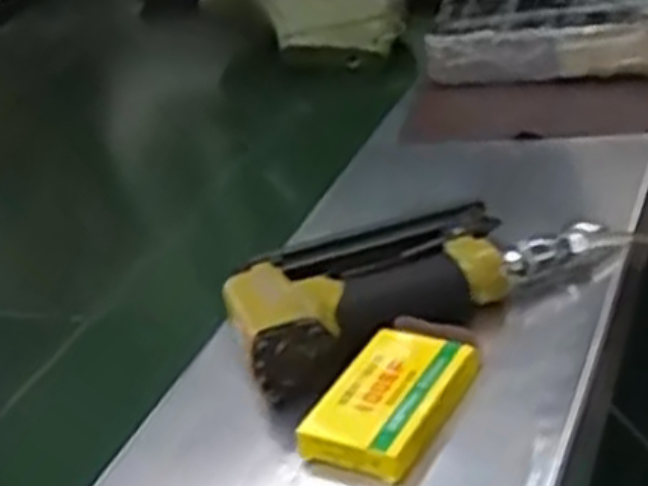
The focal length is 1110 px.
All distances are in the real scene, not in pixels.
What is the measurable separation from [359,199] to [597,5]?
282 mm

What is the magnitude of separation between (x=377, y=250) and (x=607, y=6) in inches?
15.53

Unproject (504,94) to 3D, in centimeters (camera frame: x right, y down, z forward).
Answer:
(16.6, -13.6, 101.3)

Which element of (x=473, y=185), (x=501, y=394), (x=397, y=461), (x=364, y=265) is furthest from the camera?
(x=473, y=185)

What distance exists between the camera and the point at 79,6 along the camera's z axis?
192.5 centimetres

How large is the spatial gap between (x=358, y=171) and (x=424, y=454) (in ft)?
1.368

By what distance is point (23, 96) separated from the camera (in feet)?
6.927

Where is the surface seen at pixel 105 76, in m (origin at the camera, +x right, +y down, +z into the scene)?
(-0.383, -0.293, 2.037)

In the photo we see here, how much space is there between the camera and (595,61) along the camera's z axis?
3.201 feet

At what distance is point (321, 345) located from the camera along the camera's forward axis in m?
0.644

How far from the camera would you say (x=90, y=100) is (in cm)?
208.5

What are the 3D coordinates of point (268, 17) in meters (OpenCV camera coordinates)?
(-0.061, -0.254, 1.285)

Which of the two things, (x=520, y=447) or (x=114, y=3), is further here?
(x=114, y=3)

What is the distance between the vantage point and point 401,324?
659 millimetres

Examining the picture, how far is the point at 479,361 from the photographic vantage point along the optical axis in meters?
0.637

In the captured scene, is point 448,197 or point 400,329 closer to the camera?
point 400,329

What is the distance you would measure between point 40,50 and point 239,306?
57.94 inches

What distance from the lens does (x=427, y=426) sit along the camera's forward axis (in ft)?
1.941

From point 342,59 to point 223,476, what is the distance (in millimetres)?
722

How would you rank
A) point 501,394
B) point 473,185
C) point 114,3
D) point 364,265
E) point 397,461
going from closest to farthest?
point 397,461 → point 501,394 → point 364,265 → point 473,185 → point 114,3

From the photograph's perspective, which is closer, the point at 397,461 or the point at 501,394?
the point at 397,461

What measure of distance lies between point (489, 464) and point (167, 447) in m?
0.177

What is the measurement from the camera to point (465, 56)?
1.011 metres
